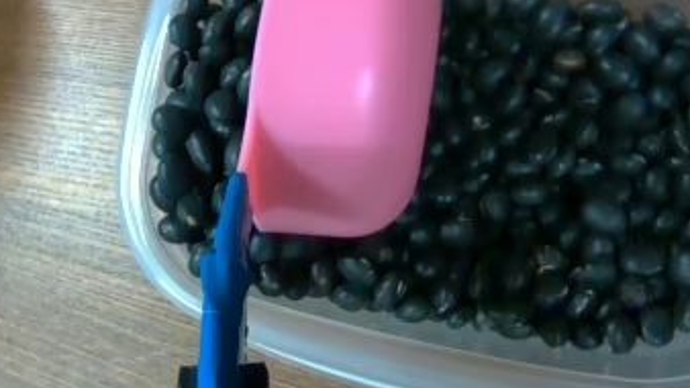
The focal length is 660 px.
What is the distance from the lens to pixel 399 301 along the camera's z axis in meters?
0.175

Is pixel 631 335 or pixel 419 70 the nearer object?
pixel 419 70

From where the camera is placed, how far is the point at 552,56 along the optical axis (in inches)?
7.45

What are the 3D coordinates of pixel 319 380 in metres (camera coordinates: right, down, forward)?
(-0.009, 0.063, 0.223)

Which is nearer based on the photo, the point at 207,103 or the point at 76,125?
the point at 207,103

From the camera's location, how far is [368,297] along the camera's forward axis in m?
0.174

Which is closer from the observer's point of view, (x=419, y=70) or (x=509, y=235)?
(x=419, y=70)

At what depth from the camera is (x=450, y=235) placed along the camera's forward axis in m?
0.182

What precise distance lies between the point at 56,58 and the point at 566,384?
0.724ft

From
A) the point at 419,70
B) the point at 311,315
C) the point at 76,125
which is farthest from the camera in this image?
the point at 76,125

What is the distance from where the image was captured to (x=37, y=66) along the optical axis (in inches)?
10.23

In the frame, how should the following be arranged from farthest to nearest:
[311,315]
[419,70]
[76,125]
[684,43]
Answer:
[76,125] > [684,43] > [311,315] > [419,70]

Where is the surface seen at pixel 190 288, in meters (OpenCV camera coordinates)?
(-0.039, 0.024, 0.161)

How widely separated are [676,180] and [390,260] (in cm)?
7.4

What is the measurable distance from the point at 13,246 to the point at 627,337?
21.7 cm

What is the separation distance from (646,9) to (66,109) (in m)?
0.201

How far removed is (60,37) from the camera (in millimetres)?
259

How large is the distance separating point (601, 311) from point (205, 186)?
0.102m

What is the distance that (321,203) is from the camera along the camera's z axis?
0.146 meters

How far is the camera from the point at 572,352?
17.6cm

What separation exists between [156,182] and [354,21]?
0.065m

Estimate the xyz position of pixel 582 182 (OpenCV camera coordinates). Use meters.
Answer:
(0.061, -0.003, 0.188)

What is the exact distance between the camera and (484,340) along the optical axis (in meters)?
0.181
